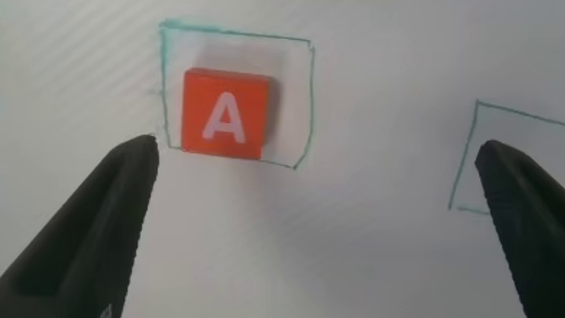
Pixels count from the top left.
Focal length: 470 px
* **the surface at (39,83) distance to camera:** 18.0 cm.
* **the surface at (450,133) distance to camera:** 18.4 cm.
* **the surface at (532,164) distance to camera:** 11.2 cm.
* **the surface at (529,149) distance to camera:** 18.6 cm.
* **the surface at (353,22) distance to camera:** 17.2 cm.
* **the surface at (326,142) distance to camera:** 18.6 cm.
